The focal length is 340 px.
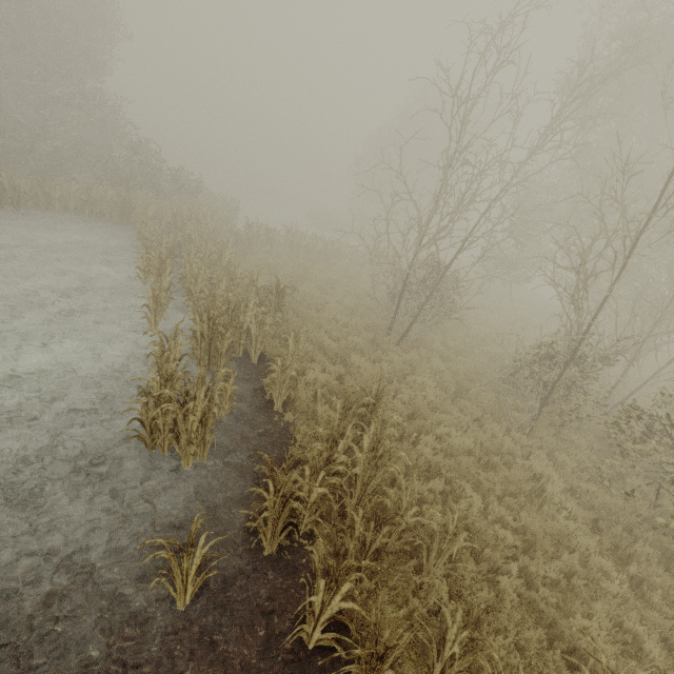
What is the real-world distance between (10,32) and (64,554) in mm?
29039

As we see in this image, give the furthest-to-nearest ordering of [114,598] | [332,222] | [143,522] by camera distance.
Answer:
1. [332,222]
2. [143,522]
3. [114,598]

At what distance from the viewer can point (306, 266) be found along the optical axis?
2022 centimetres

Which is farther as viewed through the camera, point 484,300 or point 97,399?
point 484,300

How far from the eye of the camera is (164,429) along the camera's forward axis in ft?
18.9

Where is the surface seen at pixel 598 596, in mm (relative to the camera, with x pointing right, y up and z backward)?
(4007, -3975, -5160)

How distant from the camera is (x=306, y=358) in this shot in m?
9.78

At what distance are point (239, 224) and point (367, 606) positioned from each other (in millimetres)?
30681

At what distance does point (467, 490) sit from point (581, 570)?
1984 millimetres

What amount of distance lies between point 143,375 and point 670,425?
1122cm

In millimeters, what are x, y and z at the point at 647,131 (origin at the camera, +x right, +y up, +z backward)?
(16451, 10921, -17875)

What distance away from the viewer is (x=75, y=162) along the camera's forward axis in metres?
27.0

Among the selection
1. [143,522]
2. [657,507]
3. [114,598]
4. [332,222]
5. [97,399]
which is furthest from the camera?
[332,222]

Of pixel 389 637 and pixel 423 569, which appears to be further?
pixel 423 569

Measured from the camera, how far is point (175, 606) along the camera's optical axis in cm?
405

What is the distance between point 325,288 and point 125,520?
13348mm

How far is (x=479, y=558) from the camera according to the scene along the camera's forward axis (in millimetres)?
5398

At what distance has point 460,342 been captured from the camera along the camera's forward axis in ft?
43.5

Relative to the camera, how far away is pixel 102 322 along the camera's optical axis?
9633mm

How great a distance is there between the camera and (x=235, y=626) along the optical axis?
401 centimetres

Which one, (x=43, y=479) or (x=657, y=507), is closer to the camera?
(x=43, y=479)

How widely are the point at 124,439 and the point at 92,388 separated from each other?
187 centimetres
